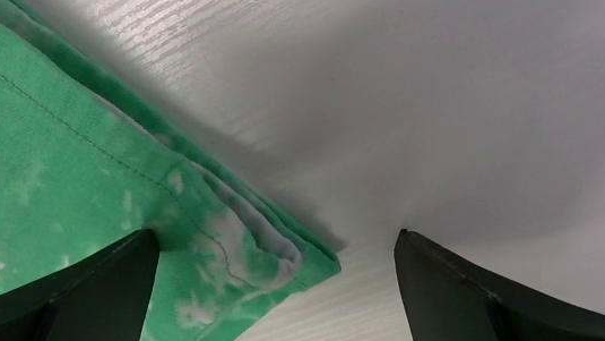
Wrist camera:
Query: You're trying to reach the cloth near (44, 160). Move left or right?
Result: left
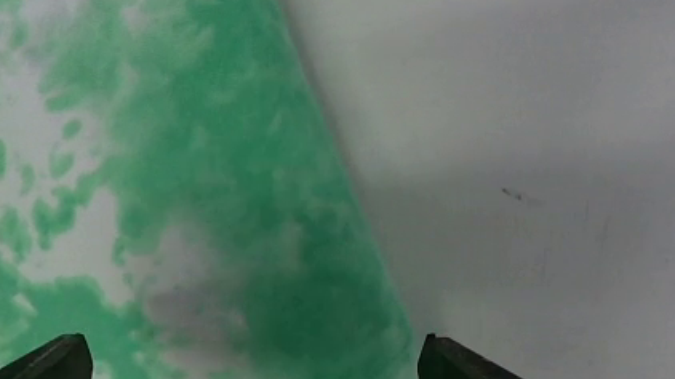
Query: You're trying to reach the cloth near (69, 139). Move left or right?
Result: left
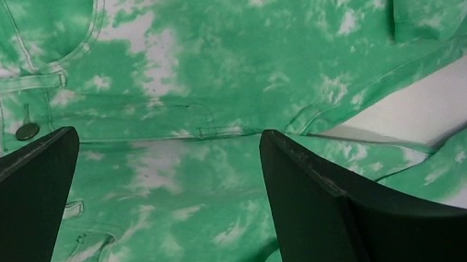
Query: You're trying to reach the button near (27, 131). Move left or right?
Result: left
